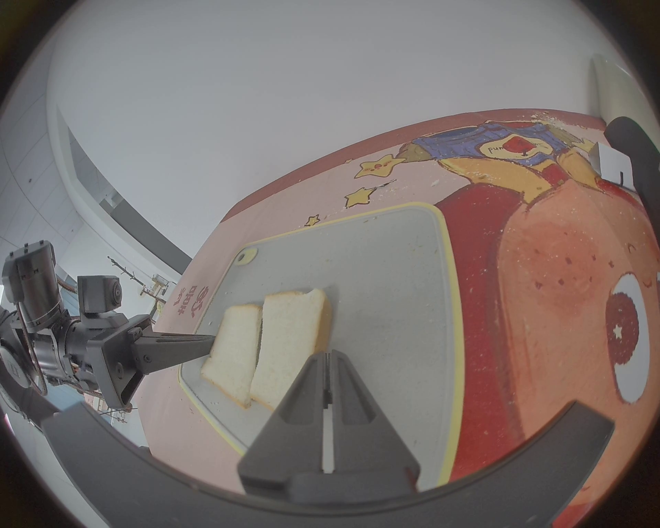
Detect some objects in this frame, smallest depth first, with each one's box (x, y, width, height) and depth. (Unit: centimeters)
1. white bread slice: [250, 289, 82, 121], 10.2 cm
2. gray cutting board: [179, 205, 284, 285], 10.8 cm
3. white bread slice: [201, 304, 61, 104], 11.0 cm

